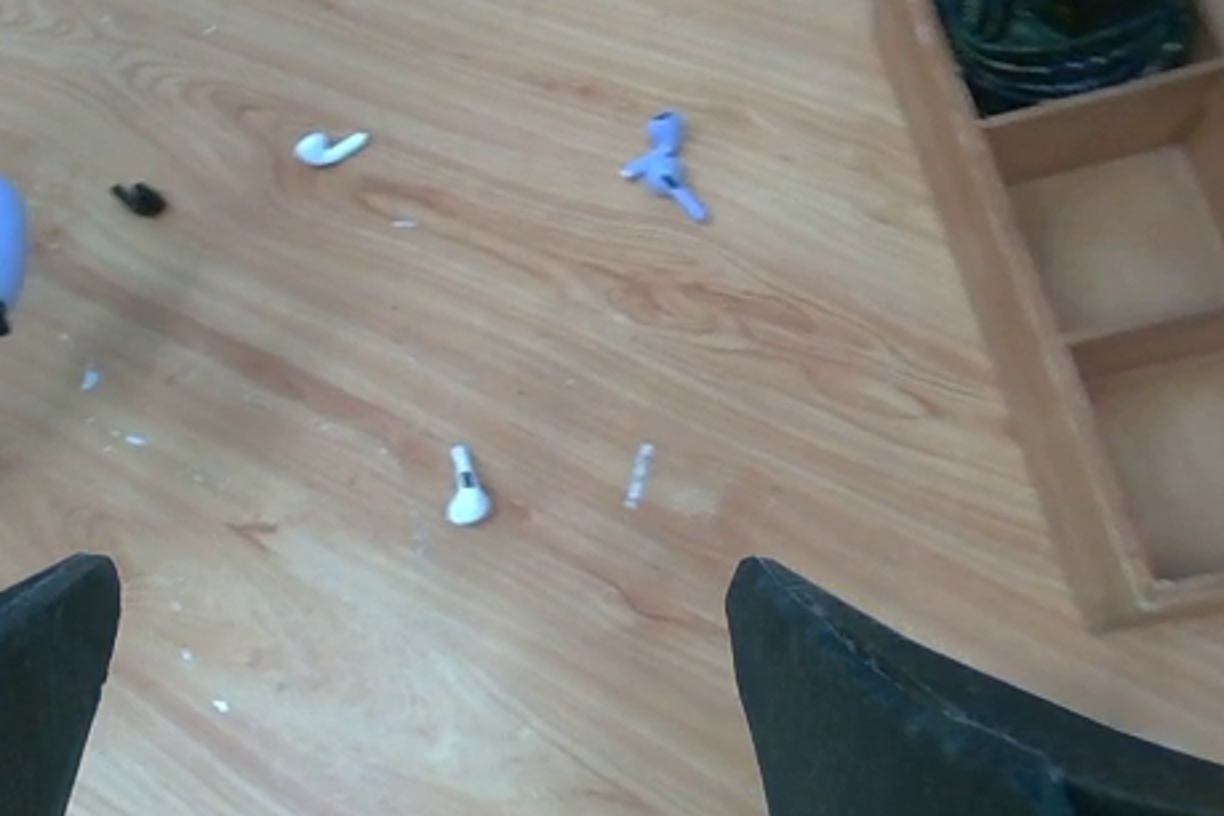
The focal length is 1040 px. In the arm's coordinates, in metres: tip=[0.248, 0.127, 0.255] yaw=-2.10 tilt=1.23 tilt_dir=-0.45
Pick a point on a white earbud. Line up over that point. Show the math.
White earbud: at (468, 489)
Going straight down, the gripper lands at: (596, 732)
Error right in the picture ≈ -0.044 m
Error up in the picture ≈ 0.090 m
Picture right, in the arm's axes = (cos(yaw), sin(yaw)) = (cos(-2.10), sin(-2.10)) = (-0.505, -0.863)
Picture up, in the arm's axes = (-sin(yaw), cos(yaw)) = (0.863, -0.505)
Move = error right × picture right + error up × picture up = -0.044 × (-0.505, -0.863) + 0.090 × (0.863, -0.505) = (0.100, -0.007) m
Goal = tip + move = (0.248, 0.127) + (0.100, -0.007) = (0.348, 0.120) m
Distance to move = √(0.100² + (-0.007)²) = 0.100 m
Lined up already (within 0.02 m)? 0.100 ≥ 0.02, so no
